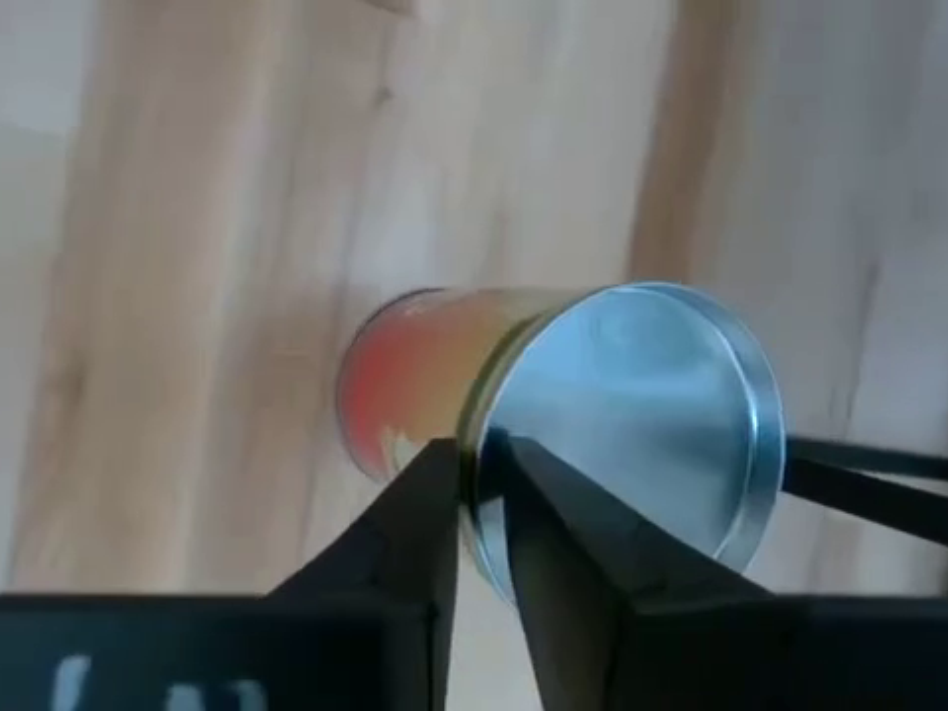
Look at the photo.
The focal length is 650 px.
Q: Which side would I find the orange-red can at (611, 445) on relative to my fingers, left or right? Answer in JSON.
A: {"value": "right"}
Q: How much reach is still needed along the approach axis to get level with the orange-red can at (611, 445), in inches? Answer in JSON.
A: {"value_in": 0.5}
